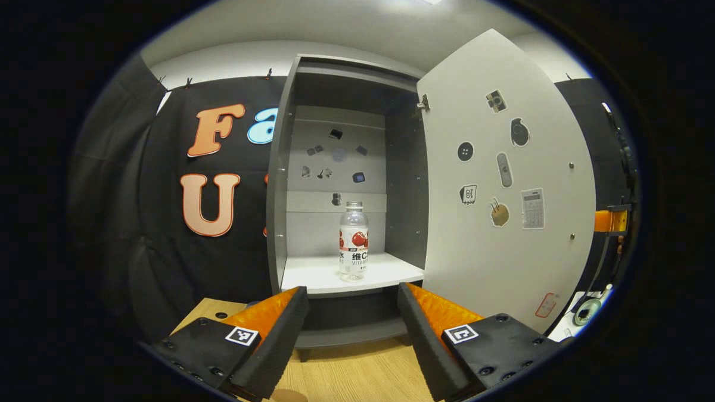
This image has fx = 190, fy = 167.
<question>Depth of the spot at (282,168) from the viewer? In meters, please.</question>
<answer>The camera is 0.384m from the spot at (282,168).</answer>
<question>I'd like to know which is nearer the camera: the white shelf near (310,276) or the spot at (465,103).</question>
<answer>Going with the spot at (465,103).</answer>
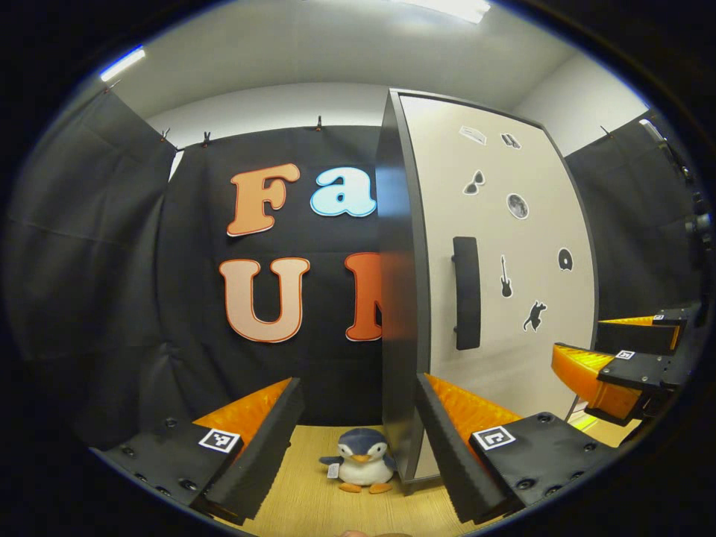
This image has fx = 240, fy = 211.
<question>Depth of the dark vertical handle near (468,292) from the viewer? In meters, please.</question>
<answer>The camera is 0.237m from the dark vertical handle near (468,292).</answer>
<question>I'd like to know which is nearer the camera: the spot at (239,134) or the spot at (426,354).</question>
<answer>Going with the spot at (426,354).</answer>
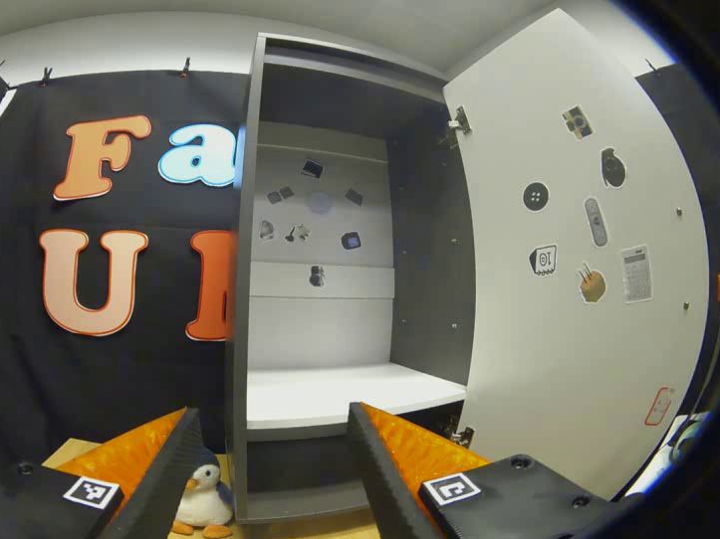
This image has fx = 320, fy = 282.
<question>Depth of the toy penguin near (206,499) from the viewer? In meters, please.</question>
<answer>The camera is 0.333m from the toy penguin near (206,499).</answer>
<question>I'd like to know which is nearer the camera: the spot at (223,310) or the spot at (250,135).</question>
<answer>Going with the spot at (250,135).</answer>
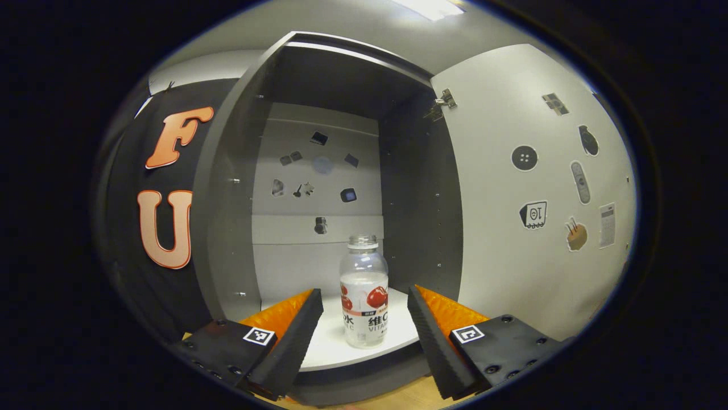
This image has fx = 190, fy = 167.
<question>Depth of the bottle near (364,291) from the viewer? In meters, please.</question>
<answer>The camera is 0.196m from the bottle near (364,291).</answer>
